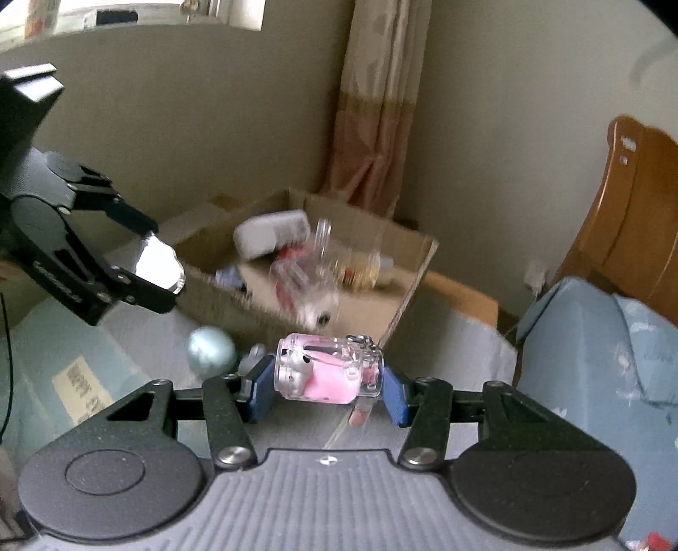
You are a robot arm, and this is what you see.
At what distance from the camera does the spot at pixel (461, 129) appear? 95.7 centimeters.
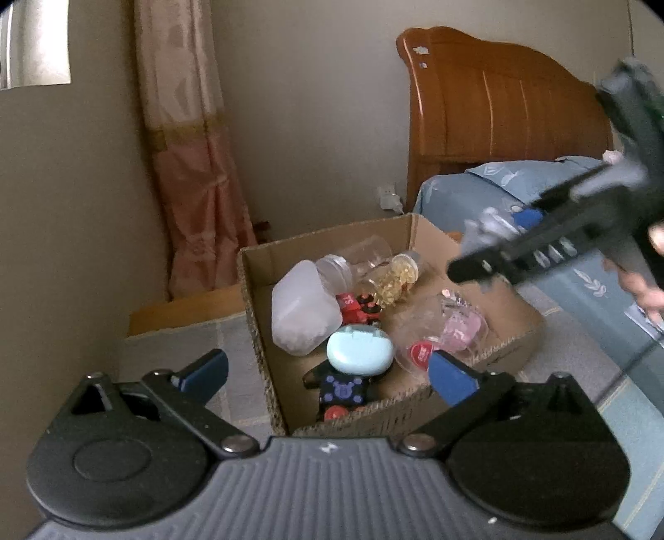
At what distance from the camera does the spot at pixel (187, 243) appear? 79.9 centimeters.
